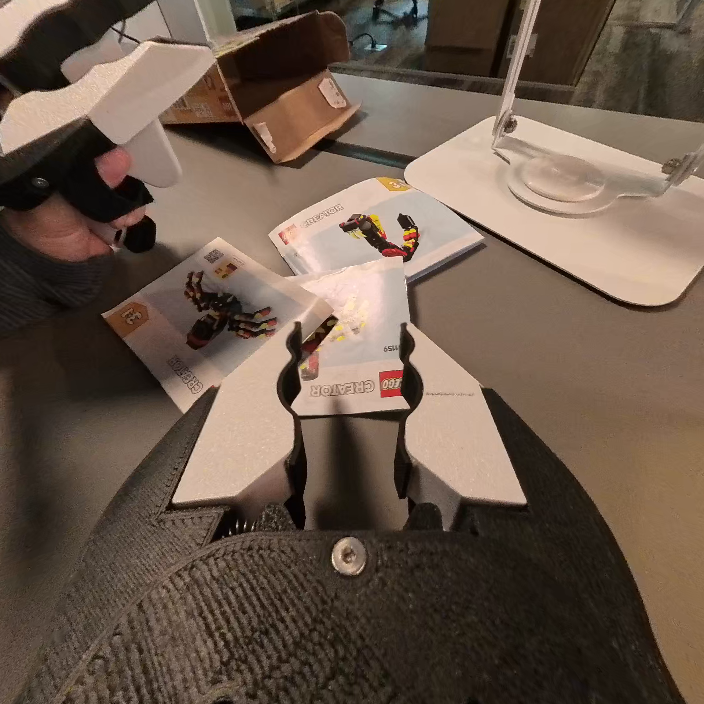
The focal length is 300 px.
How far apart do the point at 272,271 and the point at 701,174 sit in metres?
0.367

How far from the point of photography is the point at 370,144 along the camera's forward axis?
306 mm

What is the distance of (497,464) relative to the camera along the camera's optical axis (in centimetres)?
7.0

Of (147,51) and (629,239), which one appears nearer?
(147,51)

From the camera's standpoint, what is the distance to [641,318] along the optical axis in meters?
0.185

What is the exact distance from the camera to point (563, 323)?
0.612 ft

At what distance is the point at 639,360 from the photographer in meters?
0.171

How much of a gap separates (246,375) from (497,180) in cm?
27.6

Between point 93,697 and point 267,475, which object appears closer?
point 93,697

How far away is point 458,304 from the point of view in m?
0.199

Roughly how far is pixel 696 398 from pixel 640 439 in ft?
0.144

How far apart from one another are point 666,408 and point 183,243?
0.342m

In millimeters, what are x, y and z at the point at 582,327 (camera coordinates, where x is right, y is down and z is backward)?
(144, -15, -184)

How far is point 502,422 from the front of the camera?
0.081 m

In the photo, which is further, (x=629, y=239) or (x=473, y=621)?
(x=629, y=239)

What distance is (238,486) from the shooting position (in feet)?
0.214

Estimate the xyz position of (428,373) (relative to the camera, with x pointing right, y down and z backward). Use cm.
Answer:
(2.5, 0.7, -9.9)

